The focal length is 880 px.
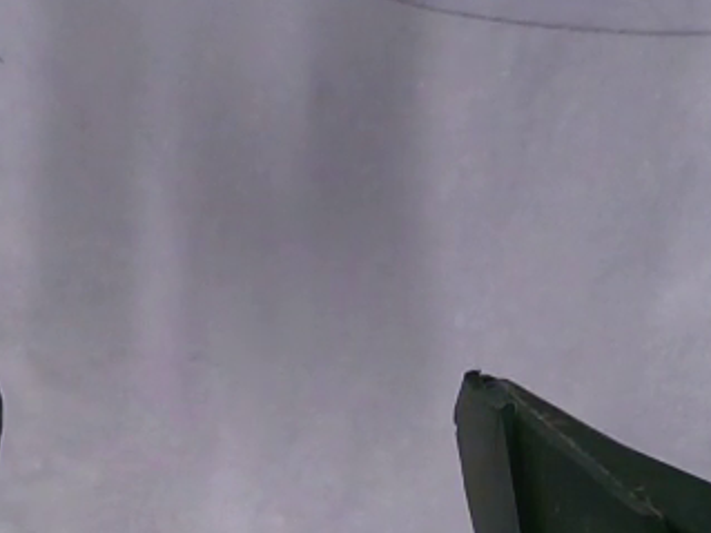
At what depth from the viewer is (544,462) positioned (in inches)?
4.62

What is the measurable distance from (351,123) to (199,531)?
0.107 meters

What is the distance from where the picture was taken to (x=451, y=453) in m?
0.214

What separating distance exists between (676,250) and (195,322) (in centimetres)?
11.1

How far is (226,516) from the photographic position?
21.5 centimetres

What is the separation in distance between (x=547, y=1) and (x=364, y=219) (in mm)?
60

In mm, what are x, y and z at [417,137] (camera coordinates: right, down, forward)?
(13, -29, 198)

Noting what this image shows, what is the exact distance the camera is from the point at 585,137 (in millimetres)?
200

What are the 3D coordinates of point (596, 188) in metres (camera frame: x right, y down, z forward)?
(0.053, -0.017, 0.203)

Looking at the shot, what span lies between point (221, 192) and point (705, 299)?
113 millimetres

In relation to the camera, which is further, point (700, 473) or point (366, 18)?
point (700, 473)

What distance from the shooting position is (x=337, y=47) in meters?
0.193

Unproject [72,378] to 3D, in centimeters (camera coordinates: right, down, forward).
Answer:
(-6.9, 2.7, 20.6)

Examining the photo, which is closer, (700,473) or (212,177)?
(212,177)

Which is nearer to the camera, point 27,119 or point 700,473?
point 27,119

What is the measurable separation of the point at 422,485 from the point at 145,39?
124 mm

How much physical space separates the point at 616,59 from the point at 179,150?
0.097m

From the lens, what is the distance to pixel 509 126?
0.199 metres

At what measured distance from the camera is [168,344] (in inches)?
8.10

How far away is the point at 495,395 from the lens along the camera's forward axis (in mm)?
141

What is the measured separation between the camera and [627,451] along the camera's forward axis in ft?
0.364
